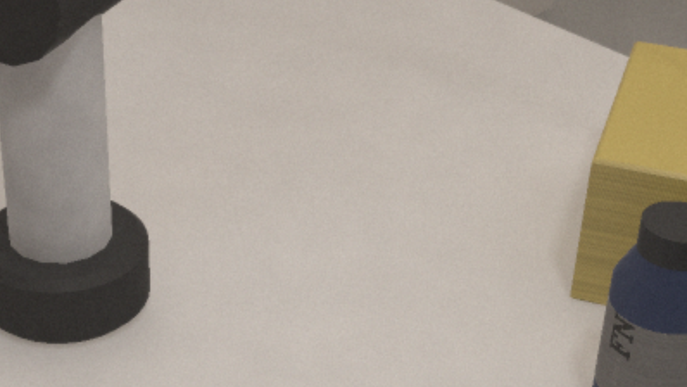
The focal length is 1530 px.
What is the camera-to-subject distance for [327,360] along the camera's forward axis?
0.67 meters

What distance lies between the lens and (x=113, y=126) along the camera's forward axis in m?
0.84

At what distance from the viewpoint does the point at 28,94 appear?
62.2 centimetres

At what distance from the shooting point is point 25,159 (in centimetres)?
64.1

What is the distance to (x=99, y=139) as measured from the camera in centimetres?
64.9

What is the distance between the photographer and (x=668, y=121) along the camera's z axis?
712 millimetres

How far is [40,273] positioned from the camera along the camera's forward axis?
66.0 centimetres

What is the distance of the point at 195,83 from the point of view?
88.7 cm

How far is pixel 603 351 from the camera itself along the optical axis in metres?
0.63
